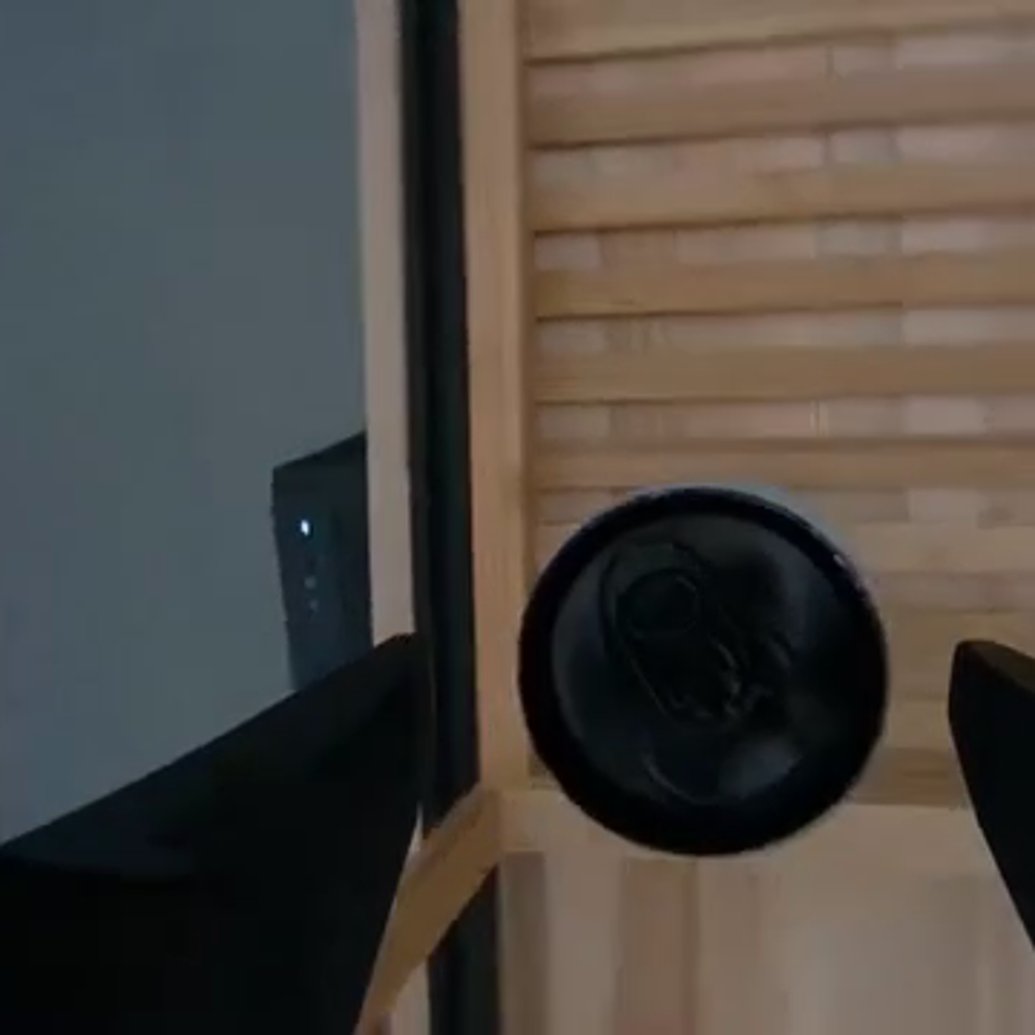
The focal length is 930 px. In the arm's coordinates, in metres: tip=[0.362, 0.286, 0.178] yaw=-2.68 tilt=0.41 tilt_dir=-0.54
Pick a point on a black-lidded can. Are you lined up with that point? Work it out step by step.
Black-lidded can: pixel (700, 642)
Spot straight below the gripper: (745, 657)
Error right in the picture ≈ -0.006 m
Error up in the picture ≈ 0.002 m
Picture right, in the arm's axes = (cos(yaw), sin(yaw)) = (cos(-2.68), sin(-2.68)) = (-0.895, -0.445)
Picture up, in the arm's axes = (-sin(yaw), cos(yaw)) = (0.445, -0.895)
Move = error right × picture right + error up × picture up = -0.006 × (-0.895, -0.445) + 0.002 × (0.445, -0.895) = (0.006, 0.001) m
Goal = tip + move = (0.362, 0.286) + (0.006, 0.001) = (0.368, 0.287) m
Length of the move = √(0.006² + 0.001²) = 0.006 m
Lined up (within 0.02 m)? 0.006 < 0.02, so yes
